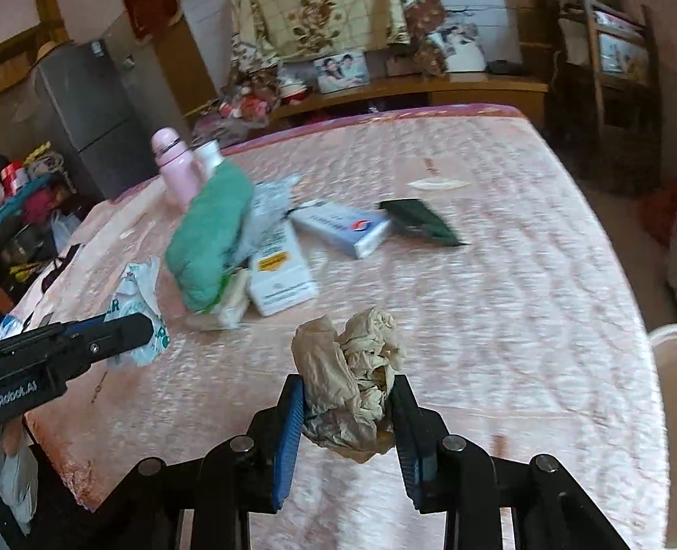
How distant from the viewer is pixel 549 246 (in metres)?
0.236

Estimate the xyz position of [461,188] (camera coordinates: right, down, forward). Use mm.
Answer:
(144, -105, 338)

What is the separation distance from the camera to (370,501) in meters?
0.136

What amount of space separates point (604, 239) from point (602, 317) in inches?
4.23

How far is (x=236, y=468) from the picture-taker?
0.207ft

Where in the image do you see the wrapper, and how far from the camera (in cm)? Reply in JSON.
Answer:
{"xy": [142, 307], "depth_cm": 14.3}

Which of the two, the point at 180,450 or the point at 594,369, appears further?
the point at 180,450

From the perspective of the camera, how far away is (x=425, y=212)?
28.0cm

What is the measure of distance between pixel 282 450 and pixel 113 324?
112 millimetres

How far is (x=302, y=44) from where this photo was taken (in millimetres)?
1293

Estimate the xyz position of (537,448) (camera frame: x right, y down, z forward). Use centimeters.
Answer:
(11.2, 9.3, 12.8)

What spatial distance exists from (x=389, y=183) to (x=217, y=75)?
1.808 metres

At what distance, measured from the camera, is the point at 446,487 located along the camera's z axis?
0.197 feet

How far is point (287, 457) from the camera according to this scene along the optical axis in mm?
75

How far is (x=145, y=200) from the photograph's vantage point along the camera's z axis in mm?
725

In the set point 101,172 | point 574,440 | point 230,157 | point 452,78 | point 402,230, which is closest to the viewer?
point 574,440

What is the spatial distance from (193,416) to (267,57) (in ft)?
5.618

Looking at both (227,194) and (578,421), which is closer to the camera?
(578,421)
